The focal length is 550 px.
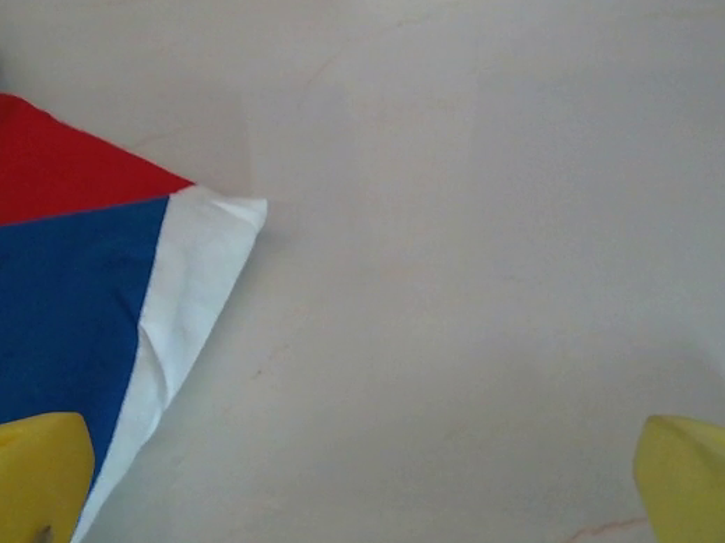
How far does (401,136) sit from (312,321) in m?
0.11

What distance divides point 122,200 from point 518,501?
188 mm

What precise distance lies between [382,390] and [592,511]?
0.07m

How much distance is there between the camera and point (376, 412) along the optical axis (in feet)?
0.58

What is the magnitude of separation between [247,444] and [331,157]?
136mm

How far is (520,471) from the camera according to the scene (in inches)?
6.40

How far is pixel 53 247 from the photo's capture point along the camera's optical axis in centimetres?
19.1

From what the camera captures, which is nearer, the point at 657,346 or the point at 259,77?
the point at 657,346

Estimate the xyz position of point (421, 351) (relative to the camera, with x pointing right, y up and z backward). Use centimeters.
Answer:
(2.0, -2.7, -18.9)

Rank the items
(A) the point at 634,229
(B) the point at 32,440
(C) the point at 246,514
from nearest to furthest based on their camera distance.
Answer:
(B) the point at 32,440, (C) the point at 246,514, (A) the point at 634,229

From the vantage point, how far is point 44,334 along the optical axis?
169mm

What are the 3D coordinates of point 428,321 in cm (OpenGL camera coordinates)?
(2.3, -1.8, -19.6)

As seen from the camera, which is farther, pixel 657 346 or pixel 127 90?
pixel 127 90

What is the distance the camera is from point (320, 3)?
0.34 meters

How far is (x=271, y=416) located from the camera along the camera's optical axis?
0.592 feet

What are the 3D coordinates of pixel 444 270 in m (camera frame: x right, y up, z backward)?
(0.031, 0.001, -0.208)

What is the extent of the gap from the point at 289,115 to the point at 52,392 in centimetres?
17.4

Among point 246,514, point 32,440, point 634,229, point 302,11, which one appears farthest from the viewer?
point 302,11

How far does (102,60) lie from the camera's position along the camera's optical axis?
1.080 feet

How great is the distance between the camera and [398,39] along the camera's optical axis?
1.017 feet

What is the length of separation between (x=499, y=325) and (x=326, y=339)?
6.1 centimetres

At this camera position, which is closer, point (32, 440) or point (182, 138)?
point (32, 440)

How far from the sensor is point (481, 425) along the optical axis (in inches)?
6.76
